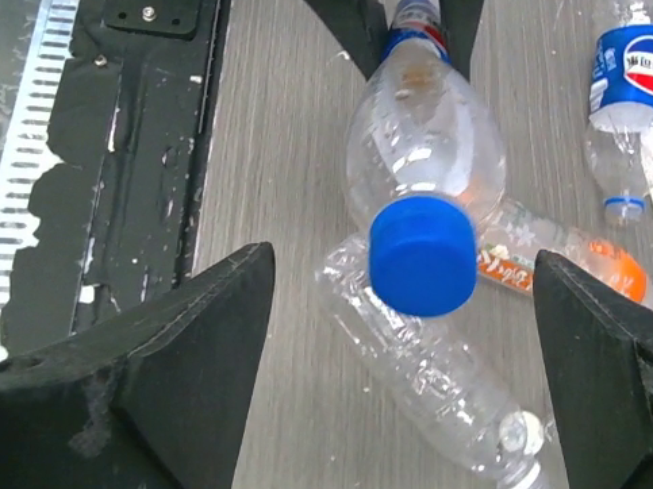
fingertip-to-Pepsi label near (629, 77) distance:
38.6 centimeters
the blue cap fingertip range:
1.0 centimeters
